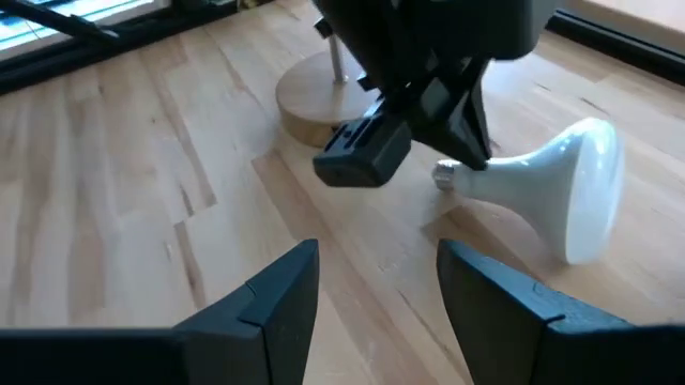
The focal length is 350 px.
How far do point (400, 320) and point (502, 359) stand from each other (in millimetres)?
165

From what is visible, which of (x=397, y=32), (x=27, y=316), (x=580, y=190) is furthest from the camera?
(x=27, y=316)

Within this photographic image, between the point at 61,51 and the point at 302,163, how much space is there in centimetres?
47.5

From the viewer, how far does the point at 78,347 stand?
1.36 inches

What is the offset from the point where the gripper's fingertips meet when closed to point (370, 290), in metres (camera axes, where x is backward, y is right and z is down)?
(-0.134, 0.005, 0.050)

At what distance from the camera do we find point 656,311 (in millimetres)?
212

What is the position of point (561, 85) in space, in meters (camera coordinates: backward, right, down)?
(-0.361, 0.222, -0.114)

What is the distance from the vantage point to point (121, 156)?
1.230 ft

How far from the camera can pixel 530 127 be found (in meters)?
0.326

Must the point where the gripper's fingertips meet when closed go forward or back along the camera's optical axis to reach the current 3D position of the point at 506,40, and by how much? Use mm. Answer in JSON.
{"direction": "forward", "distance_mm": 40}

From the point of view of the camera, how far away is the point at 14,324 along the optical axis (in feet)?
0.852

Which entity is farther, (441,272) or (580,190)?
(580,190)

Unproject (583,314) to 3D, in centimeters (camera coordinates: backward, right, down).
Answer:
(-6.0, 4.1, 2.1)

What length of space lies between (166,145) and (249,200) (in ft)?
0.462

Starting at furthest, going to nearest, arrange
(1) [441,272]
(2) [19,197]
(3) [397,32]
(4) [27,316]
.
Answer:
(2) [19,197]
(4) [27,316]
(3) [397,32]
(1) [441,272]

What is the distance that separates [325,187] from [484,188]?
0.133 meters

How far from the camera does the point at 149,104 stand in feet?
1.425

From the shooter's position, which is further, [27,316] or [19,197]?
[19,197]

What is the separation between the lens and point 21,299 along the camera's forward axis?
0.273 metres

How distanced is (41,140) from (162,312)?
323 mm

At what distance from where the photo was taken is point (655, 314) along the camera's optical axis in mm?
210

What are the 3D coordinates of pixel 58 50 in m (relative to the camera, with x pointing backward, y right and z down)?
(-0.524, -0.444, -0.217)

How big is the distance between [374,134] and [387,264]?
12.0 centimetres

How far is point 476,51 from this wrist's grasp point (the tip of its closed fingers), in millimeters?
113

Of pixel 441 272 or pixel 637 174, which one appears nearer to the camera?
pixel 441 272

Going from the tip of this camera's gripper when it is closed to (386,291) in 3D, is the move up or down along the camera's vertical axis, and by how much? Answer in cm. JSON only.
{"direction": "down", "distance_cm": 5.0}

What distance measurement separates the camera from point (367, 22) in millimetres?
169
